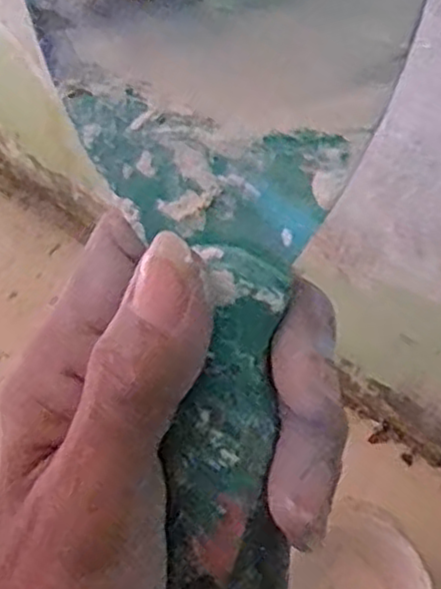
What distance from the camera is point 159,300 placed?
0.506 ft

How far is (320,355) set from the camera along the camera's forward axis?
0.542ft

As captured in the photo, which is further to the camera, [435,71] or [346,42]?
[435,71]

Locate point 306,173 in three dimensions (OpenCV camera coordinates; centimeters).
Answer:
(1.8, -2.6, 15.4)

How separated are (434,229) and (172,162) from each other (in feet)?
0.962

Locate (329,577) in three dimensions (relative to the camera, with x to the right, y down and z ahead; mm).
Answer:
(90, 235, 653)

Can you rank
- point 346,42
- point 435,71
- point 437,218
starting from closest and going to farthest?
point 346,42 → point 435,71 → point 437,218

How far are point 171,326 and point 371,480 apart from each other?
0.617 meters

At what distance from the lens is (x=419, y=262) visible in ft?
1.513

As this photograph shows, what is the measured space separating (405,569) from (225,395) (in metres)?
0.537

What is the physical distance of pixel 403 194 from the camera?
1.349ft

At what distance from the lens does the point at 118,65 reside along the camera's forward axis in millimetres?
155

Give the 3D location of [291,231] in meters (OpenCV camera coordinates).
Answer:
(0.015, -0.014, 0.159)

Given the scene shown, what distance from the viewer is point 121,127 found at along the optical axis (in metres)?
0.161

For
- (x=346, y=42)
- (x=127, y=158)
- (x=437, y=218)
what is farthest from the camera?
(x=437, y=218)

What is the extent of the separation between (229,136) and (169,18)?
0.092 feet

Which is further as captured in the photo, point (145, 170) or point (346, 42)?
point (145, 170)

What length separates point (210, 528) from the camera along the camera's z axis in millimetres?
176

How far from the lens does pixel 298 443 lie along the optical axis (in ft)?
0.553

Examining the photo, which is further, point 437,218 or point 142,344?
point 437,218

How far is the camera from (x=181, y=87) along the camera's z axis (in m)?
0.153

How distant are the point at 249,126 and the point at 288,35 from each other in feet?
0.068

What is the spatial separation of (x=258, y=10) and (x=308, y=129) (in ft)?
0.087
